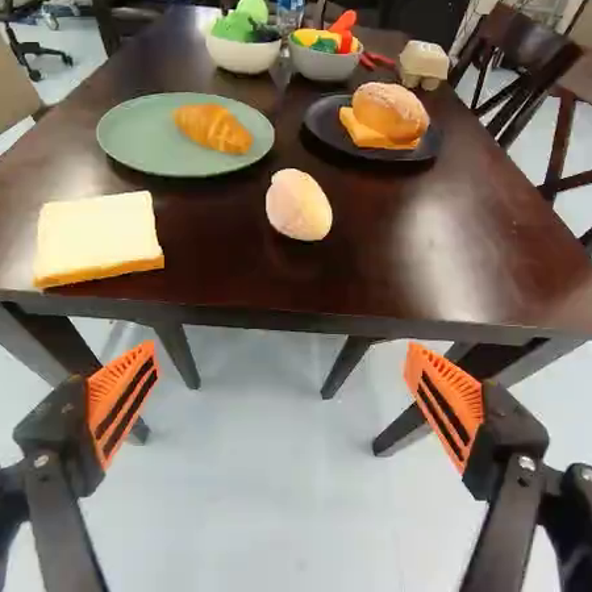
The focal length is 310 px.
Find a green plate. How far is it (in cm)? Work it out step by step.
Position in the image: (140, 134)
Edges: (96, 134), (274, 134)
Size in pixels = 274 - 96 = 178 px
True size: about 25.1 cm
Distance = focal length * true size / size in pixels = 310 * 25.1 / 178 = 43.7 cm
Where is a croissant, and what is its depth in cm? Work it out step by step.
Position in the image: (207, 124)
Edges: (206, 146), (220, 105)
Size in pixels = sqrt((220 - 206)^2 + (146 - 105)^2) = 43 px
True size: about 6.4 cm
Distance = focal length * true size / size in pixels = 310 * 6.4 / 43 = 46.1 cm
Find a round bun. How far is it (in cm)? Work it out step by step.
Position in the image: (388, 108)
Edges: (355, 90), (426, 128)
Size in pixels = sqrt((426 - 355)^2 + (128 - 90)^2) = 81 px
True size: about 13.0 cm
Distance = focal length * true size / size in pixels = 310 * 13.0 / 81 = 49.8 cm
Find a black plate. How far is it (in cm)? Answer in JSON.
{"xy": [324, 124], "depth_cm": 53.9}
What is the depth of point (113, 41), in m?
2.089
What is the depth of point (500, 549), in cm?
8.1
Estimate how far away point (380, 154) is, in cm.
48.7
